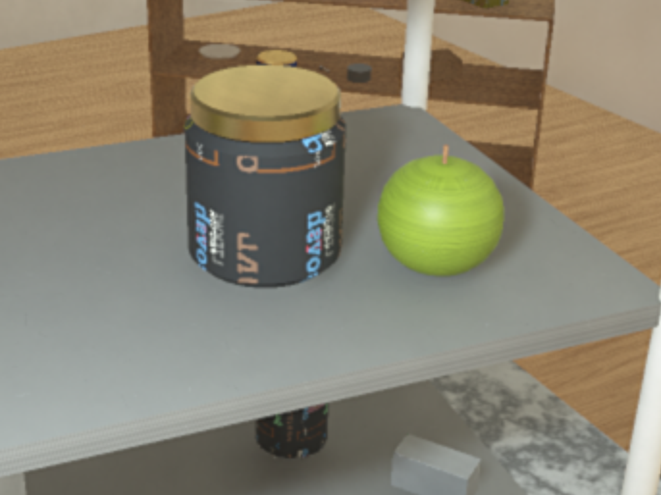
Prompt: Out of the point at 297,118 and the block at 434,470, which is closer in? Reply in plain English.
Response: The point at 297,118 is closest.

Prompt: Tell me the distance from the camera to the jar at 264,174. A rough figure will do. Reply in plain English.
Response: 57 centimetres or so.

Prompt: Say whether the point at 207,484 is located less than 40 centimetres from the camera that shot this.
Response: no

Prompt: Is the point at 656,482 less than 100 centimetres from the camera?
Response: yes

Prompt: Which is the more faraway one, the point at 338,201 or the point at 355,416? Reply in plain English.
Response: My answer is the point at 355,416.

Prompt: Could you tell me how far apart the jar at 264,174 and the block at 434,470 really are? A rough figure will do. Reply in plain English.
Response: It's about 30 centimetres.

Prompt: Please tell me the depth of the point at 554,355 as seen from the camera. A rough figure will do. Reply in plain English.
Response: I'd say 247 centimetres.

